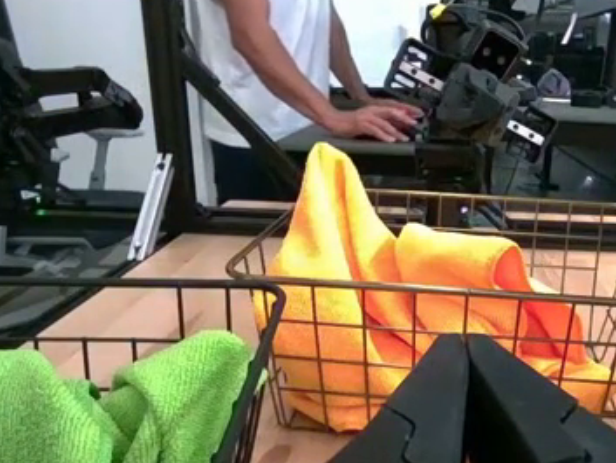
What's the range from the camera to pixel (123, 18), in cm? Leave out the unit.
287.8
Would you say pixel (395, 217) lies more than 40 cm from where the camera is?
Yes
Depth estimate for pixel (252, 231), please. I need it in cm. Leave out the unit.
79.8
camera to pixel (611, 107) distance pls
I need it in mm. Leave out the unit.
1093
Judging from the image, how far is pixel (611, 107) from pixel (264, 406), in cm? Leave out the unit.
103.8
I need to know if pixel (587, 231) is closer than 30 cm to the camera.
No
